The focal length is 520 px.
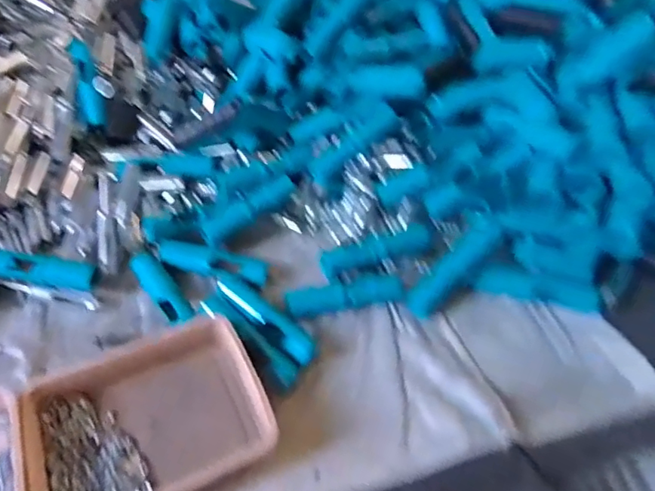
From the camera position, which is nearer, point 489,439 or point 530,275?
point 489,439

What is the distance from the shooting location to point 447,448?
48.2 cm

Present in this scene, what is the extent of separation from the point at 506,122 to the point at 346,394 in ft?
1.19

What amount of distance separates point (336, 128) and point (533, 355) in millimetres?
340

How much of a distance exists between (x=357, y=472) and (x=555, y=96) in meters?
0.46

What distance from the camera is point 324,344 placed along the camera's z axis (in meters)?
0.53

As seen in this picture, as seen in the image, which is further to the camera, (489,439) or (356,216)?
(356,216)

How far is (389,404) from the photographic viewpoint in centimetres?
50.9

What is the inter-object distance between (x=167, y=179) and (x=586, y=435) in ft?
1.67

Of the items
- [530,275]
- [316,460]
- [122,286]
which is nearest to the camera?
[316,460]

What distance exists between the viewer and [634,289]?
62.2 centimetres

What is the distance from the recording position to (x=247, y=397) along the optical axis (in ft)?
1.47

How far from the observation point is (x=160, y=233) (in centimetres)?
56.1

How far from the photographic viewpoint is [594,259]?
60.2 cm

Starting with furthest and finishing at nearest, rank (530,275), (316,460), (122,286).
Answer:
(530,275), (122,286), (316,460)

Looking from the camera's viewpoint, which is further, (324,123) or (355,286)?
(324,123)

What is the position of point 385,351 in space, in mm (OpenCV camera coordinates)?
(55, 108, 542)

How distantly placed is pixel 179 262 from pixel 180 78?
0.981 feet

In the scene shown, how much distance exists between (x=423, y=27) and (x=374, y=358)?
0.46m

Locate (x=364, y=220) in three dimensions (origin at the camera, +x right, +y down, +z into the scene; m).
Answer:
(0.039, -0.029, 0.621)

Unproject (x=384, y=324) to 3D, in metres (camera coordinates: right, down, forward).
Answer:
(0.055, 0.083, 0.558)

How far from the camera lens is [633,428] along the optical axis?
53.7 centimetres

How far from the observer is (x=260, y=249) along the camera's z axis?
23.73 inches
